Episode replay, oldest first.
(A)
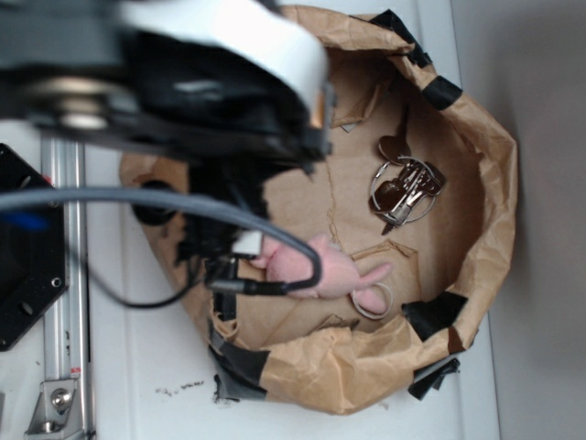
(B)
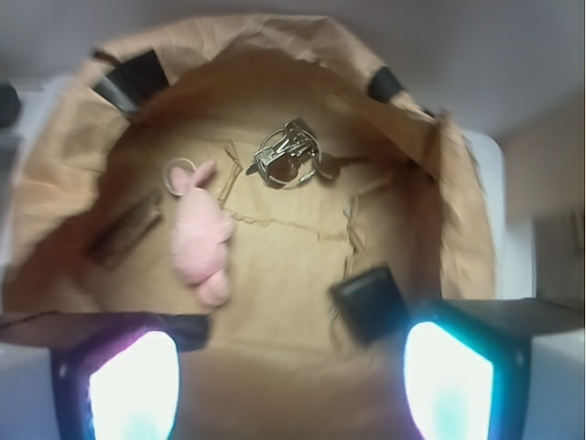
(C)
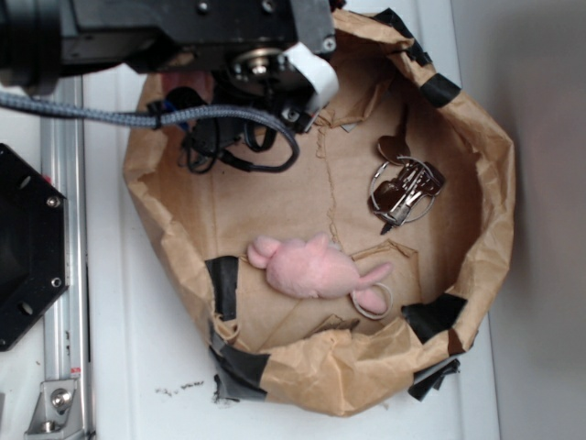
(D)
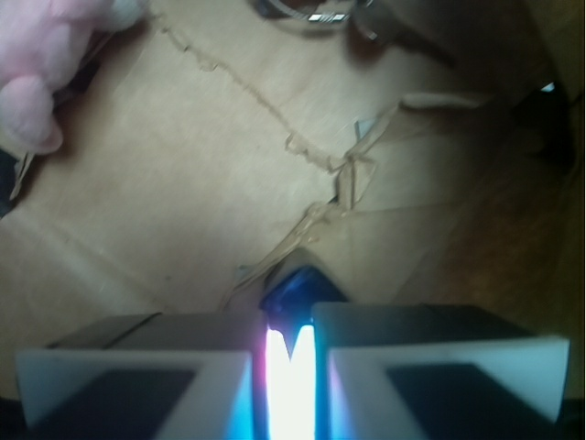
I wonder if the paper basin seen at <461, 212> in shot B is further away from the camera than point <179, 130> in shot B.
No
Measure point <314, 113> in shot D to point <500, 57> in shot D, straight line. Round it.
Straight line: 8 centimeters.
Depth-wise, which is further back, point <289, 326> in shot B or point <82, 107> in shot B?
That's point <289, 326> in shot B.
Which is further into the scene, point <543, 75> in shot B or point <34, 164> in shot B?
Looks like point <543, 75> in shot B.
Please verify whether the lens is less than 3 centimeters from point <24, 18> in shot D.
No
